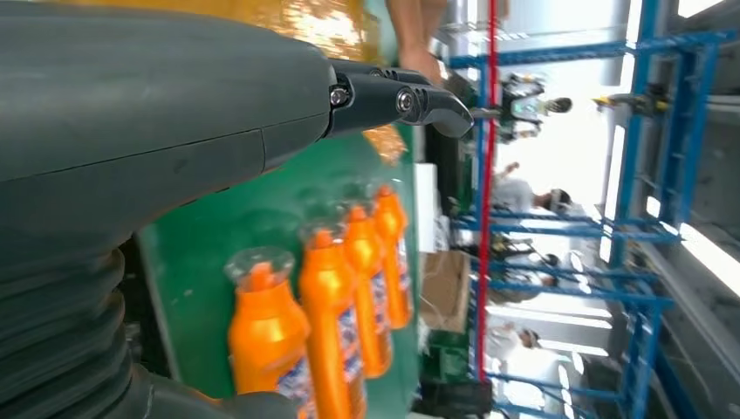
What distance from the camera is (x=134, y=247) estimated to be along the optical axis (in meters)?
0.282

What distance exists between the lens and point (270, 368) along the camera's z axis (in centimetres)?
35.4

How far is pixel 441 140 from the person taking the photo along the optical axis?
1.124m

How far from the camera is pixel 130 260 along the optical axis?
0.286 m
